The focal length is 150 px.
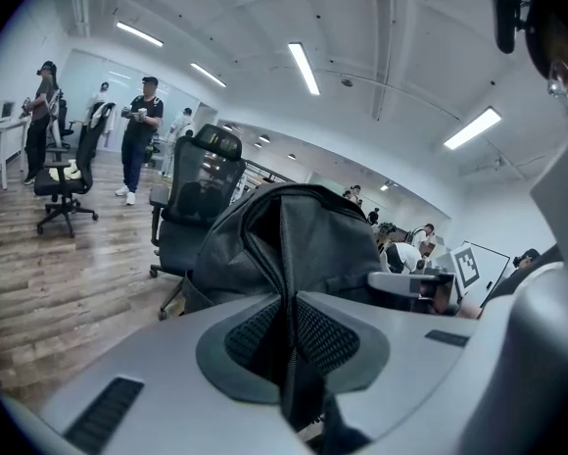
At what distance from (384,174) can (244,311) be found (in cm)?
391.5

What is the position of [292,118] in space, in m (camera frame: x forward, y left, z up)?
(3.501, -0.229, 3.024)

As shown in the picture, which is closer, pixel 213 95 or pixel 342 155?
pixel 342 155

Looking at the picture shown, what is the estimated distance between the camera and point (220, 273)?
12.6cm

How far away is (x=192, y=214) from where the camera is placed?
976 millimetres

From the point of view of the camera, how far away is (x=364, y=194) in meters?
4.871

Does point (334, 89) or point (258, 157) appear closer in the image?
point (334, 89)

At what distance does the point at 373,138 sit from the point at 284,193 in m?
4.012

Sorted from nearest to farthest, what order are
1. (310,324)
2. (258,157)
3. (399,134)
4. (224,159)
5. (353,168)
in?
(310,324) → (224,159) → (399,134) → (353,168) → (258,157)

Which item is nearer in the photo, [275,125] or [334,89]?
[334,89]

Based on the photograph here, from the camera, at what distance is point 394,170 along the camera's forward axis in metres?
2.809

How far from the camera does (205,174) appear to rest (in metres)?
0.934

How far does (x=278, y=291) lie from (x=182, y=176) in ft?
3.467

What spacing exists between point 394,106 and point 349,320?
3.880 meters

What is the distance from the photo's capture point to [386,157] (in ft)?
9.281

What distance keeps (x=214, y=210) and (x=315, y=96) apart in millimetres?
4018

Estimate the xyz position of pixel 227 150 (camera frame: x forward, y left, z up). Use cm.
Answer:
(95.5, 41.0, 55.5)

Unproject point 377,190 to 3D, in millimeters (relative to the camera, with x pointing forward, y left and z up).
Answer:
(4653, -3331, 1284)

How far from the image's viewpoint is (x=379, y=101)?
2099 mm

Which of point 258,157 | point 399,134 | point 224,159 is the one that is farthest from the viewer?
point 258,157

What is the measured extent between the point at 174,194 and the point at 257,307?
106.6 centimetres

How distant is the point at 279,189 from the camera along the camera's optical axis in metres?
0.126

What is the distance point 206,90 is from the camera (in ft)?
11.695
